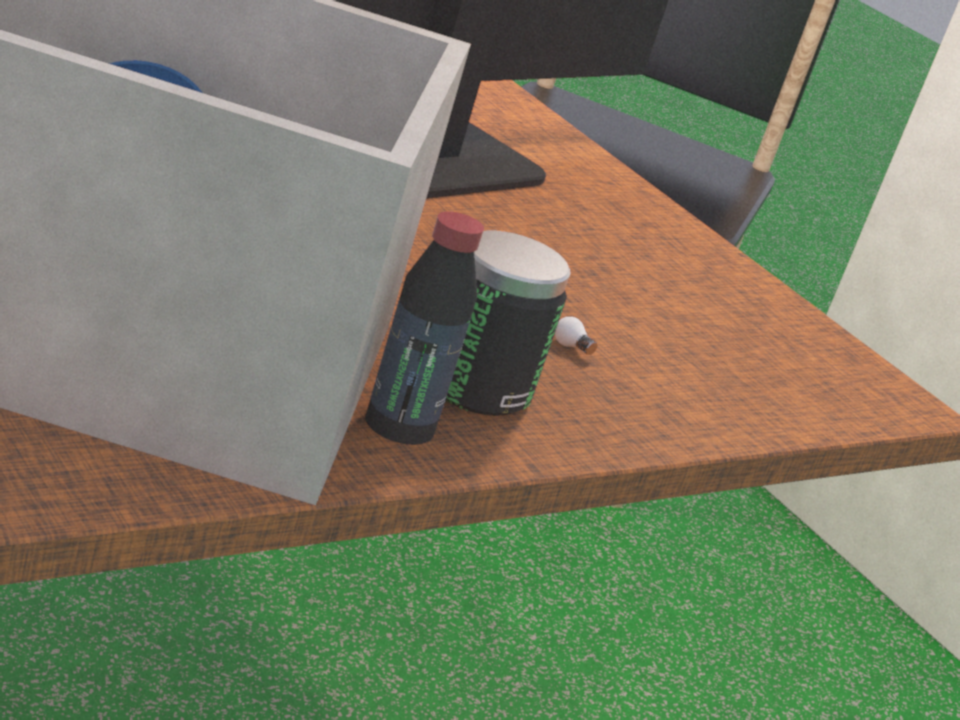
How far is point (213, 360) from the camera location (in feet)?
3.085

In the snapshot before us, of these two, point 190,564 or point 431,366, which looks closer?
point 431,366

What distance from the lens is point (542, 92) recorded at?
268.3cm

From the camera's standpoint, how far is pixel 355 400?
1058 millimetres

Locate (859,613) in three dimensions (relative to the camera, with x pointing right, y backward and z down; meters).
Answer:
(0.562, -2.440, 0.375)

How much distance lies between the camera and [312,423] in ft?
3.118

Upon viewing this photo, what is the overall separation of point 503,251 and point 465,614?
3.699ft

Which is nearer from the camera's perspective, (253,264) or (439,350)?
(253,264)

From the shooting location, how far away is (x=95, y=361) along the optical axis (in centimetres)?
95.0

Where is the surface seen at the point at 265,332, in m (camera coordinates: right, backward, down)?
(-0.121, -0.929, -0.015)

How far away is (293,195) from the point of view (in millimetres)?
892

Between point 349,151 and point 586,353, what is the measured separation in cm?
40.9

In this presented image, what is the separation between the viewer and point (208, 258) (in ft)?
2.997

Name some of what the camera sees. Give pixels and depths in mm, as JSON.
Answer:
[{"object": "jar", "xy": [509, 324], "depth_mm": 1091}, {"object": "bottle", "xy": [427, 334], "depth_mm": 1028}]

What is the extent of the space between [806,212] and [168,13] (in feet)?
10.069

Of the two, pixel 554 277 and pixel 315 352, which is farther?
pixel 554 277

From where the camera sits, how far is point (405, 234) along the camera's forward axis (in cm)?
103.6

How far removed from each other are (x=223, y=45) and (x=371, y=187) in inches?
11.28
